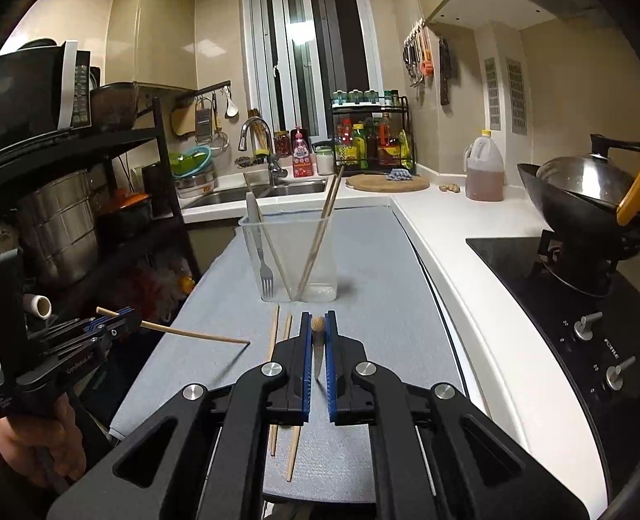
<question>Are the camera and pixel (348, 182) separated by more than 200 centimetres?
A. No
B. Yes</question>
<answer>A. No</answer>
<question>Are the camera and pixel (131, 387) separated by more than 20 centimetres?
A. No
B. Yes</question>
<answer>B. Yes</answer>
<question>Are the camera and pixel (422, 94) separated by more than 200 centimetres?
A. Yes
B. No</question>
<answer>B. No</answer>
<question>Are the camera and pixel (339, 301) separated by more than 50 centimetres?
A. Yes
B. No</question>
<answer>B. No</answer>
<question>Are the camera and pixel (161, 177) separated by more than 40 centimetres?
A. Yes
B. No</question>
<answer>A. Yes</answer>
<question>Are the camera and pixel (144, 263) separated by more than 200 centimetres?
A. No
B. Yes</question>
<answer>A. No</answer>
